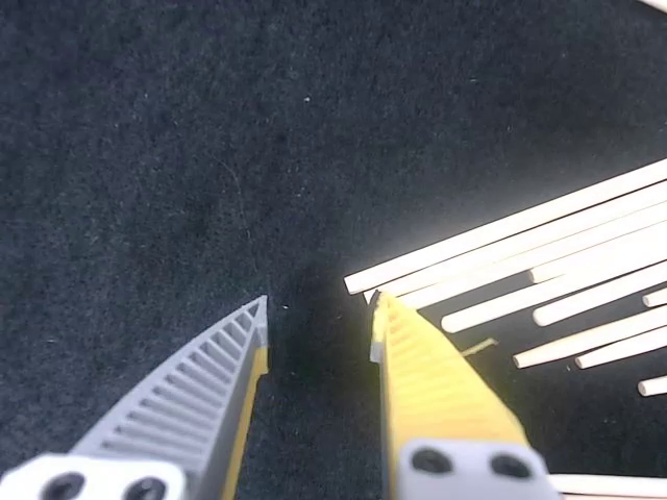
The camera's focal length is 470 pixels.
depth at the spot at pixel <294, 373> = 143 millimeters
closer to viewer the spot at pixel <197, 447> vs the spot at pixel <566, 179> = The spot at pixel <197, 447>
Distance (the spot at pixel <417, 108>, the spot at pixel <566, 179>) = 51 millimeters
the spot at pixel <639, 199> camera depth = 148 millimeters
camera depth of the spot at pixel <551, 201> = 147 millimeters
camera-to-spot at pixel <417, 108> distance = 144 millimeters
camera depth of the spot at pixel <643, 35> = 148 millimeters
